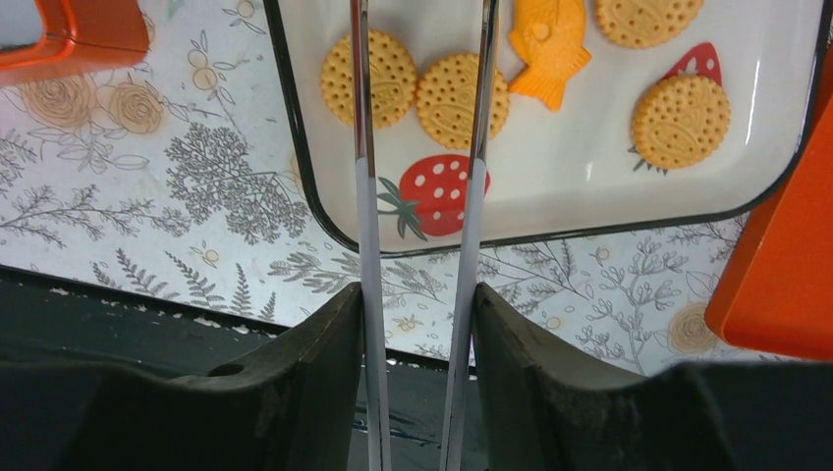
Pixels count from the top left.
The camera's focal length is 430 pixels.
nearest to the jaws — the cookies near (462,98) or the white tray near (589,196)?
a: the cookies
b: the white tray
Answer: a
